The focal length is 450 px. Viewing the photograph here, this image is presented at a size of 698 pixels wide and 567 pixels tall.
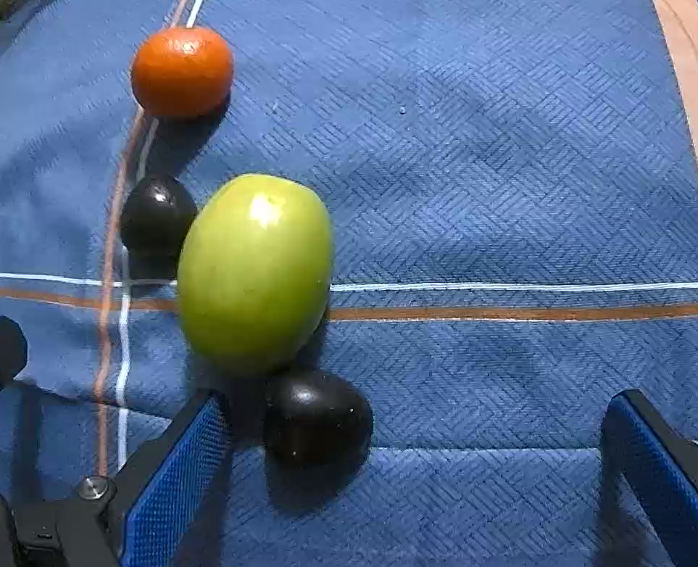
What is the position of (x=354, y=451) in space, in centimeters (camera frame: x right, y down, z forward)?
(0.0, 4.2, 10.7)

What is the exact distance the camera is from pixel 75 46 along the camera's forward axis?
0.577ft

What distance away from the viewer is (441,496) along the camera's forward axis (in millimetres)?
110

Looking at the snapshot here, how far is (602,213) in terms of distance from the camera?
0.113 meters

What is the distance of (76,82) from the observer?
168mm

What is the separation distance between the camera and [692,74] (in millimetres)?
111

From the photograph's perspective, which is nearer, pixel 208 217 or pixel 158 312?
pixel 208 217

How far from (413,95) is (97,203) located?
0.402 ft

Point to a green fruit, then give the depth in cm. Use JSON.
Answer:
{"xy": [255, 273], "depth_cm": 9.6}

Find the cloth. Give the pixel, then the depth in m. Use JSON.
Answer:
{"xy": [490, 94], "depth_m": 0.124}

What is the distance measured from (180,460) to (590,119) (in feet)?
0.481

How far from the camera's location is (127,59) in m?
0.163

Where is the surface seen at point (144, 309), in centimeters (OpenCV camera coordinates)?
(-6.9, 0.9, 13.7)

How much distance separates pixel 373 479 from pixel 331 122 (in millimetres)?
108

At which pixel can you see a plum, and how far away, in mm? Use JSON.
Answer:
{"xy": [316, 417], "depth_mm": 101}

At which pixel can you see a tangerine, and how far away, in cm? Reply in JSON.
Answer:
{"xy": [182, 71], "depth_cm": 12.2}

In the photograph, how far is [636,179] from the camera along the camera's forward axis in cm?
11.1

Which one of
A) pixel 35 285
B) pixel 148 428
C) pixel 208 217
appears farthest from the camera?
pixel 35 285

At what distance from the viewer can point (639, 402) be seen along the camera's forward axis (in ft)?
0.299

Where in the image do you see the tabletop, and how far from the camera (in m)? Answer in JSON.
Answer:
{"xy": [490, 130], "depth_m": 0.123}

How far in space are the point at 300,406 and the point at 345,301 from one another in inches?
1.37

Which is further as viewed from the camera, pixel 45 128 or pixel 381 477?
pixel 45 128
